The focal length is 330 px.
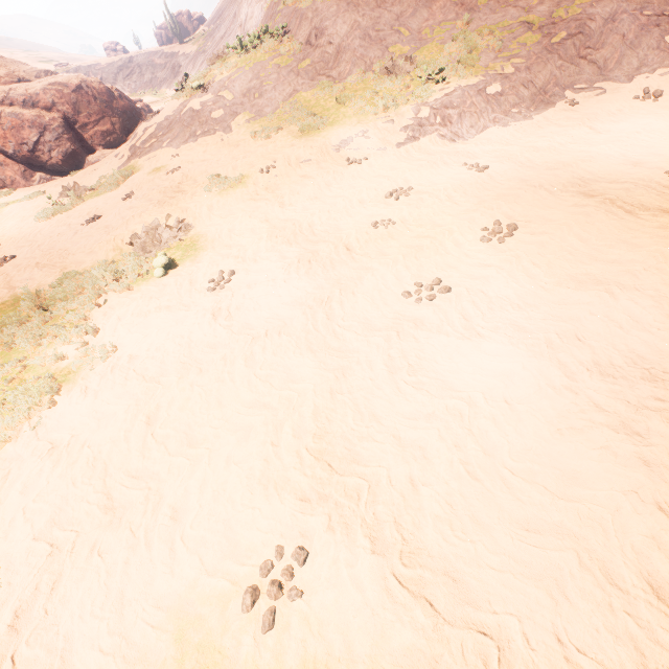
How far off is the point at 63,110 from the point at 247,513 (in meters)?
18.5

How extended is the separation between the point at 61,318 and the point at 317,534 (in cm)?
650

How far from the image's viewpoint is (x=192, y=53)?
40406mm

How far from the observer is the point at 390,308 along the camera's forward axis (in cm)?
505

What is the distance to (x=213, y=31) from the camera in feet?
131

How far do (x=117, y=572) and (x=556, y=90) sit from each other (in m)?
15.3

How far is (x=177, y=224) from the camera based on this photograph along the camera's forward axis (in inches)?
305

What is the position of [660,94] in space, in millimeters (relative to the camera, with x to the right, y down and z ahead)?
(9430, -6948, 9688)

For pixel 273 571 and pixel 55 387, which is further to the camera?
pixel 55 387

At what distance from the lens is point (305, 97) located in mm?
11922

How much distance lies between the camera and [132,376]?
16.1ft

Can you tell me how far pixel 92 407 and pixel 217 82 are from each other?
44.7 feet

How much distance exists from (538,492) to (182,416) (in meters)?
3.93

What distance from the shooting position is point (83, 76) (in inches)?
575

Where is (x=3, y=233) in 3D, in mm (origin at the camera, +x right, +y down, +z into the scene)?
(-10486, -3197, 10602)

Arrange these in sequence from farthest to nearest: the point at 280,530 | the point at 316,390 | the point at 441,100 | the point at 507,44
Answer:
1. the point at 507,44
2. the point at 441,100
3. the point at 316,390
4. the point at 280,530

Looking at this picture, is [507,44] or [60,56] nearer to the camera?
[507,44]

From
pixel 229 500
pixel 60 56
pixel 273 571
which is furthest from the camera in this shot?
pixel 60 56

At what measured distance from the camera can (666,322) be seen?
161 inches

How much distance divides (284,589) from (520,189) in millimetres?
8213

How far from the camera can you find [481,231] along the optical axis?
624 cm

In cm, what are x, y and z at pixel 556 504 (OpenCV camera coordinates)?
(190, 145, 286)
